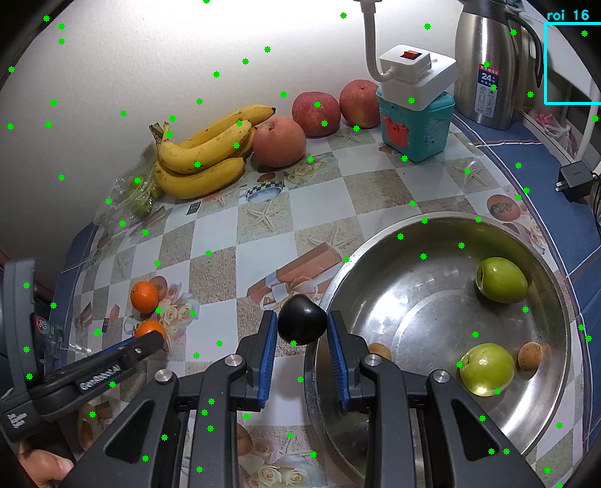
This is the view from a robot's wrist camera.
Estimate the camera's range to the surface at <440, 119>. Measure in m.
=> Its depth is about 0.190 m.
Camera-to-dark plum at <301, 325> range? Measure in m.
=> 0.118 m from the camera.
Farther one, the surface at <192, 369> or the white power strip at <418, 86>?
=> The surface at <192, 369> is deeper.
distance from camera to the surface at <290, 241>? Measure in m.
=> The depth is 0.233 m.
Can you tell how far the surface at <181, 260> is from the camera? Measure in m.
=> About 0.265 m.
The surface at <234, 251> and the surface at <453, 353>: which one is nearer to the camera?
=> The closer one is the surface at <453, 353>.
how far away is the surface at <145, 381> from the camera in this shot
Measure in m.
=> The surface at <145, 381> sits about 0.198 m away.
